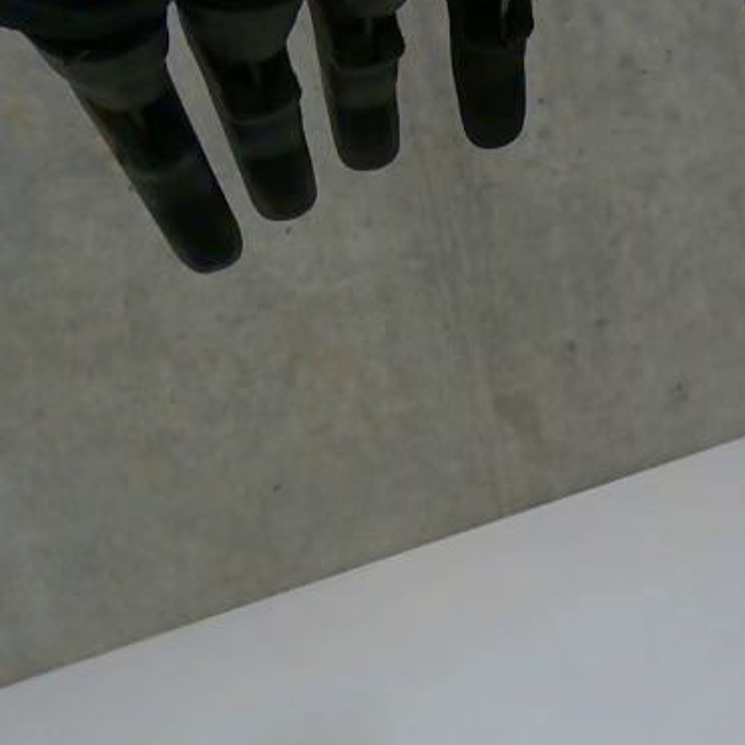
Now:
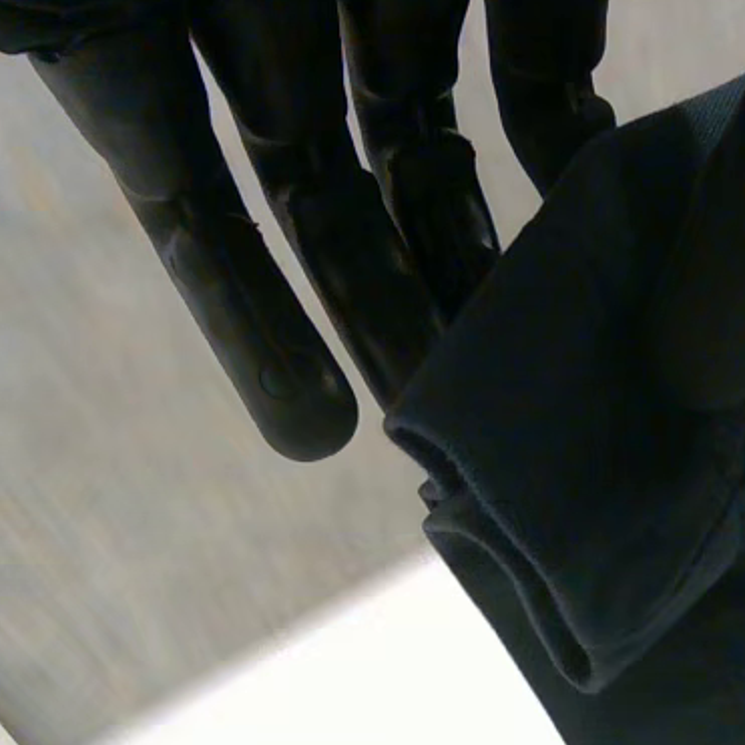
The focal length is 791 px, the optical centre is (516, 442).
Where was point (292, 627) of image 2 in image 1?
[189, 621]
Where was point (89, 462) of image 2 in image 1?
[11, 408]
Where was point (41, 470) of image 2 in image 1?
out of view
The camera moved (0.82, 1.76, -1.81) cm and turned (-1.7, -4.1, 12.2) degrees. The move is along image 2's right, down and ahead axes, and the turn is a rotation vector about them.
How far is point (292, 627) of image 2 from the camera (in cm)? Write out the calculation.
Same point in image 1: (189, 621)
Lens distortion: small
Corrected for the turn = (189, 621) rotated by (1.7, 4.1, -12.2) degrees = (296, 650)
Parallax in y = 650 − 627 = 23 px
Pixels from centre = 650 − 442 = 208 px
Depth = (focal length × move down − pixels from centre × move ahead) / parallax = (791 × 1.76 − 208 × (-1.81)) / 23 = (1392.16 − (-376.48)) / 23 = 1768.64 / 23 = 76.9 cm
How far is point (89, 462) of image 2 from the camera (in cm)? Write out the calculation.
Same point in image 1: (11, 408)
Lens distortion: small
Corrected for the turn = (11, 408) rotated by (1.7, 4.1, -12.2) degrees = (89, 484)
Parallax in y = 484 − 462 = 22 px
Pixels from centre = 484 − 442 = 42 px
Depth = (focal length × move down − pixels from centre × move ahead) / parallax = (791 × 1.76 − 42 × (-1.81)) / 22 = (1392.16 − (-76.02)) / 22 = 1468.18 / 22 = 66.7 cm
